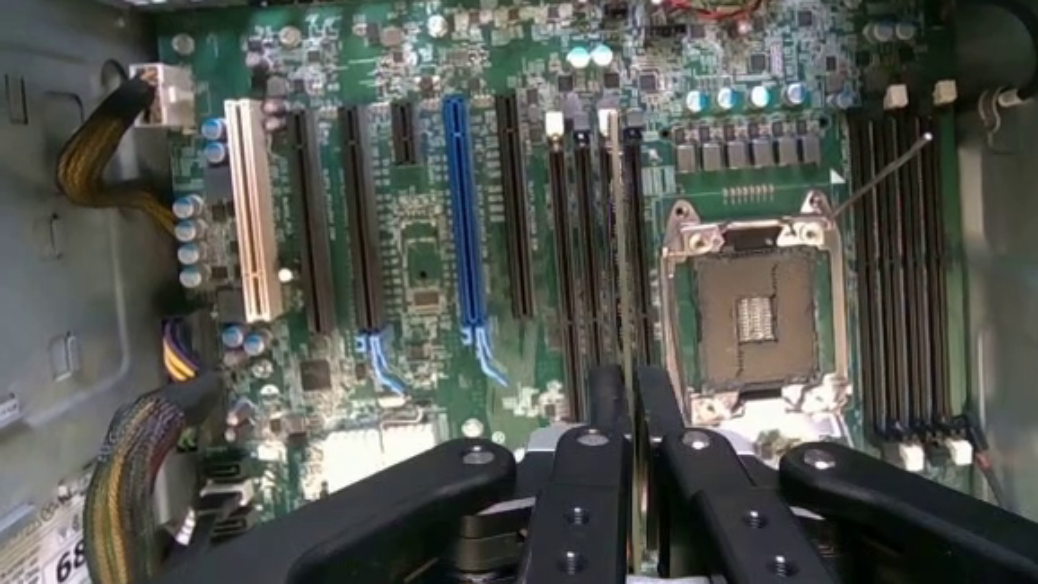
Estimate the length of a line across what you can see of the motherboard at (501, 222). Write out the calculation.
Real span ≈ 32.1 cm
Endpoints: (179, 244), (953, 193)
Span in the image = √((953 − 179)² + (244 − 193)²) = 776 px
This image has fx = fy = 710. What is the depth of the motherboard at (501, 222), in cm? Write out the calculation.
Distance from the camera = focal length × real span / span in the image = 710 × 32.1 / 776 = 29.4 cm
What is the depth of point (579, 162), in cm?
28.7
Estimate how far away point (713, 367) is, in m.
0.296
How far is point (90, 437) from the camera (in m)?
0.236
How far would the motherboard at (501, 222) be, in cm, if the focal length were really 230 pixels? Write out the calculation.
Distance from the camera = focal length × real span / span in the image = 230 × 32.1 / 776 = 9.5 cm
